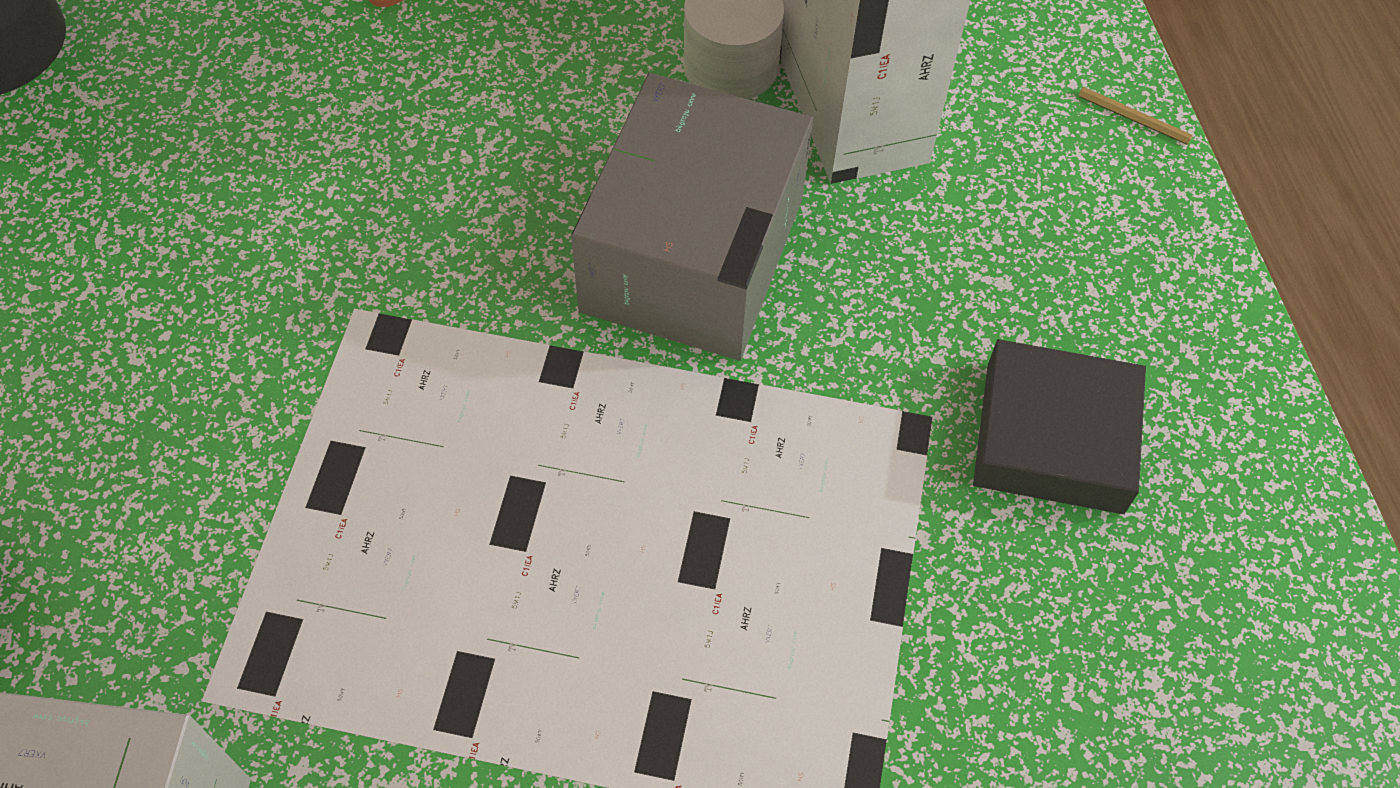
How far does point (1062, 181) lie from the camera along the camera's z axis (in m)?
0.782

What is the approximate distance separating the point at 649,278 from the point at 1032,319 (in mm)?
203

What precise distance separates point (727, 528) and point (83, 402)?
321mm

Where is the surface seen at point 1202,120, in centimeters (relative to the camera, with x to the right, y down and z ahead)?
(62.9, -34.3, 179.9)

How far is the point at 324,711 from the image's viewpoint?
0.628 metres

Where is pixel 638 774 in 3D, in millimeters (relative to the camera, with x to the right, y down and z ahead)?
(-26, 164, 617)

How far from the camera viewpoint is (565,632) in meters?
0.649

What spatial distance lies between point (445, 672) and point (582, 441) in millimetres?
129

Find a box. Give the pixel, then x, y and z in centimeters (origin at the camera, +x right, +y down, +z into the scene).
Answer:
(1061, 427), at (17.0, 1.6, 67.7)

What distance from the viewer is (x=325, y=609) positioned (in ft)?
2.138

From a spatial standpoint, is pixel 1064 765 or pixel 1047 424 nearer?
pixel 1064 765

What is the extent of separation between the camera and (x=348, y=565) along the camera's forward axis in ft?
2.174

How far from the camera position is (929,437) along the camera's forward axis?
0.702m

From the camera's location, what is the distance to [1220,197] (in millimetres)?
779

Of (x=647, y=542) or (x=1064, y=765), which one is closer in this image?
(x=1064, y=765)

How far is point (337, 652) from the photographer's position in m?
0.642

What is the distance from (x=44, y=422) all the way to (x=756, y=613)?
35.7cm
